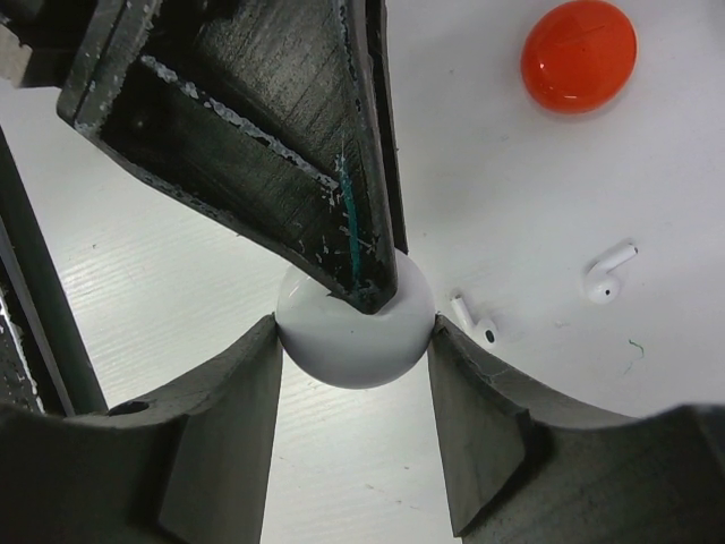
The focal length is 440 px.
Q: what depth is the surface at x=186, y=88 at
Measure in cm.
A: 9.2cm
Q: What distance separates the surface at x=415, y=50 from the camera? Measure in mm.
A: 228mm
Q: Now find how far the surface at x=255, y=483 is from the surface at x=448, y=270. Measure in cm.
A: 15.5cm
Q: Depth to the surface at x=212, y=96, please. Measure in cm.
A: 9.4cm
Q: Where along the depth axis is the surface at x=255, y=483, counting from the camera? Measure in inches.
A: 4.2in
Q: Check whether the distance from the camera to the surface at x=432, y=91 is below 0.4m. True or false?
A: true
